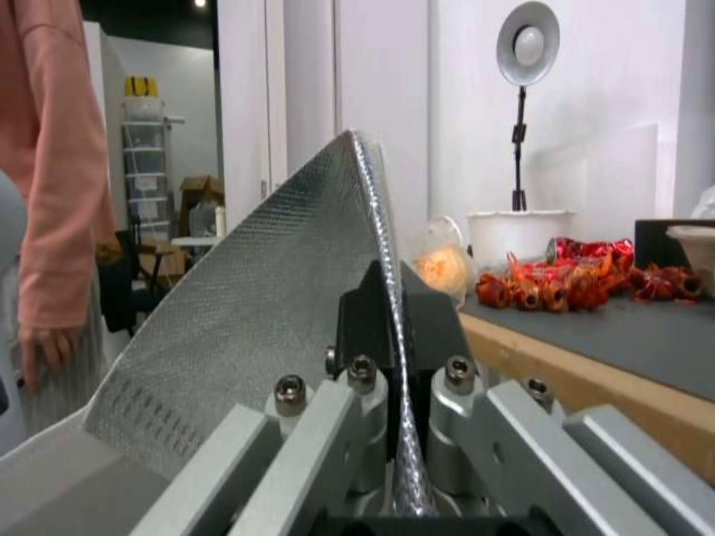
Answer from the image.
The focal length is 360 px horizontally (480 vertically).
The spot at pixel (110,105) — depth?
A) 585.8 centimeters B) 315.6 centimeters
B
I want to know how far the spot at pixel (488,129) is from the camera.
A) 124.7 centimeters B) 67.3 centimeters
A
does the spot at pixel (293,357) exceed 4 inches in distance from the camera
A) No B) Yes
B
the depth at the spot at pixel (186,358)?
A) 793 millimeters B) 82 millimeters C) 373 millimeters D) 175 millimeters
D
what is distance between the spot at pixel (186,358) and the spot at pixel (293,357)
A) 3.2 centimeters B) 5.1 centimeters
B
